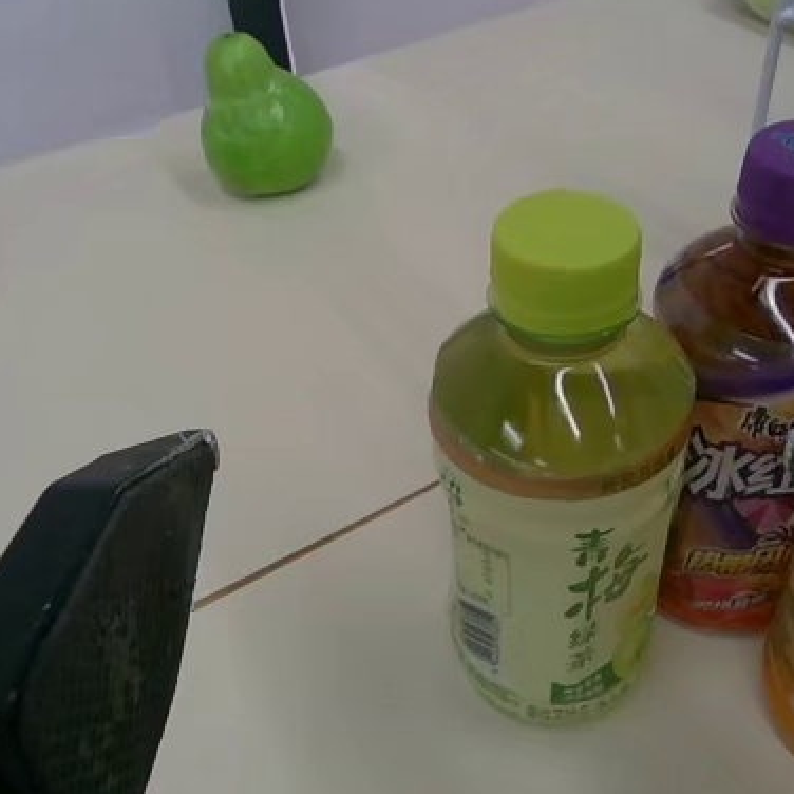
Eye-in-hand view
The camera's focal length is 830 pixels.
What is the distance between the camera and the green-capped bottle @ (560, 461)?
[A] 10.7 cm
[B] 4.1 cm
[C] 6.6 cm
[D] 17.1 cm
D
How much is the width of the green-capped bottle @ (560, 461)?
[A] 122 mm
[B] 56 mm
B
